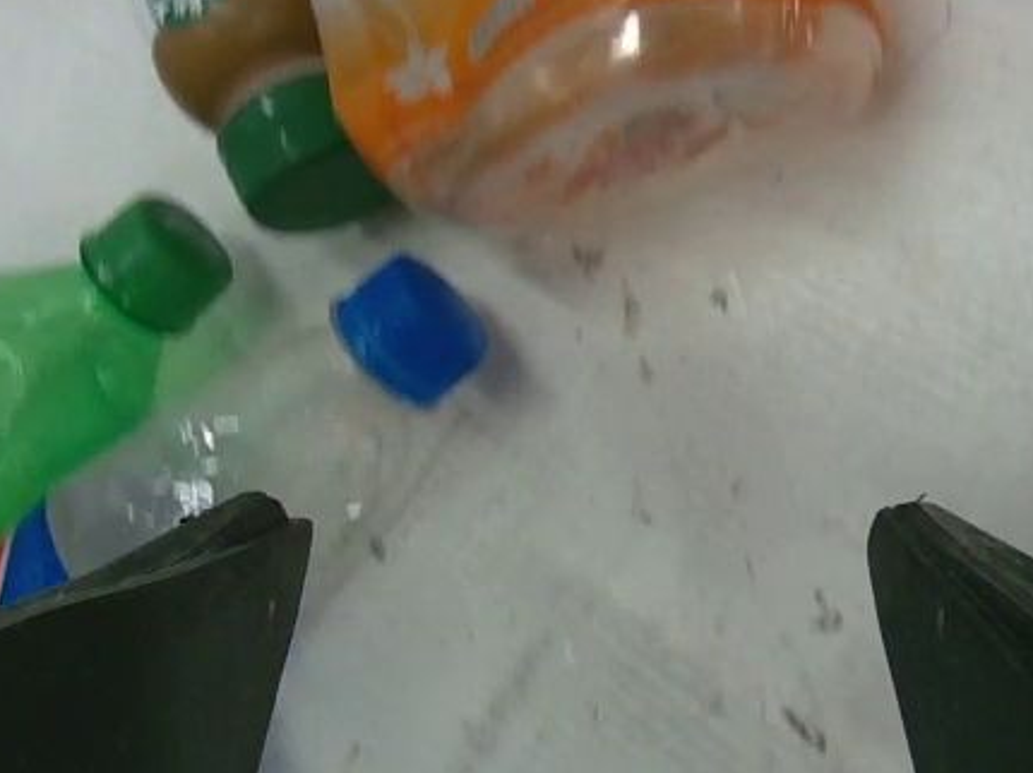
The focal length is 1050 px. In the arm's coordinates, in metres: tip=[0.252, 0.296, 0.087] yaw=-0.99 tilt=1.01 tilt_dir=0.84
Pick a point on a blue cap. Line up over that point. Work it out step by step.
Blue cap: pixel (404, 320)
Where the gripper would land: (732, 506)
Gap right in the image ≈ -0.057 m
Gap up in the image ≈ 0.037 m
Image right, in the arm's axes = (cos(yaw), sin(yaw)) = (cos(-0.99), sin(-0.99)) = (0.549, -0.836)
Image up, in the arm's axes = (-sin(yaw), cos(yaw)) = (0.836, 0.549)
Move = gap right × image right + gap up × image up = -0.057 × (0.549, -0.836) + 0.037 × (0.836, 0.549) = (0.000, 0.068) m
New position = tip + move = (0.252, 0.296) + (0.000, 0.068) = (0.252, 0.364) m
Length of the move = √(0.000² + 0.068²) = 0.068 m
Lined up before the move (within 0.02 m)? 0.068 ≥ 0.02, so no
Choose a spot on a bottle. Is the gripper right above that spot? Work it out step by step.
Bottle: pixel (1, 387)
Where the gripper would land: (732, 506)
Gap right in the image ≈ -0.161 m
Gap up in the image ≈ 0.027 m
Image right, in the arm's axes = (cos(yaw), sin(yaw)) = (cos(-0.99), sin(-0.99)) = (0.549, -0.836)
Image up, in the arm's axes = (-sin(yaw), cos(yaw)) = (0.836, 0.549)
Move = gap right × image right + gap up × image up = -0.161 × (0.549, -0.836) + 0.027 × (0.836, 0.549) = (-0.066, 0.149) m
New position = tip + move = (0.252, 0.296) + (-0.066, 0.149) = (0.186, 0.445) m
Length of the move = √((-0.066)² + 0.149²) = 0.163 m
Lined up (within 0.02 m)? 0.163 ≥ 0.02, so no
